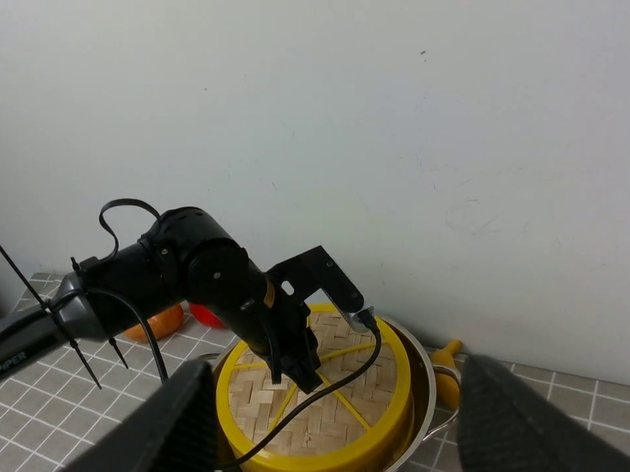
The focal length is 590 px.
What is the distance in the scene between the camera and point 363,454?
0.593 meters

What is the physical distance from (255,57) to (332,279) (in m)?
0.257

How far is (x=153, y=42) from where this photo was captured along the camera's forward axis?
69.3 centimetres

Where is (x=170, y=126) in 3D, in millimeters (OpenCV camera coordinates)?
(-183, -140, 761)

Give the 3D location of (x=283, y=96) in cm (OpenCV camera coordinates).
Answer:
(-3.4, -15.5, 66.1)

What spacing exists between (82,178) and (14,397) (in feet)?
1.110

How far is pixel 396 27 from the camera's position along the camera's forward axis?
1.835 feet

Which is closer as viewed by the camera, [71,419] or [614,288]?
[614,288]

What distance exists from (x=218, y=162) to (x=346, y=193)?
177 mm

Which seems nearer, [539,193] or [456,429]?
[539,193]

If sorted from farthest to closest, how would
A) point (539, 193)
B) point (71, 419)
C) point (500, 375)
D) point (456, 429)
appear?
point (71, 419) → point (456, 429) → point (539, 193) → point (500, 375)

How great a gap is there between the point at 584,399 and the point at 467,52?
0.423 meters

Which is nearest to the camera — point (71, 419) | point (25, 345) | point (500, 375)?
point (500, 375)

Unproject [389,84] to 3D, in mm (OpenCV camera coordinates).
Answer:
(74, -152, 599)

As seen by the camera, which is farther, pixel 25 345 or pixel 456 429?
pixel 456 429

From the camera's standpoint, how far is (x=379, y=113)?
62.4cm

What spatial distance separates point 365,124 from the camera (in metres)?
0.639

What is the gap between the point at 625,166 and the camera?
55.0cm

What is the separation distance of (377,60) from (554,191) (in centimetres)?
21.9

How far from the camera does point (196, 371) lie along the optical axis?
0.108 meters

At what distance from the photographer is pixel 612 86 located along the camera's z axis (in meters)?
0.513

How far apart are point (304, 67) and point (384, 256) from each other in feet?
0.837

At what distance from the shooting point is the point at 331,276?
1.912 ft
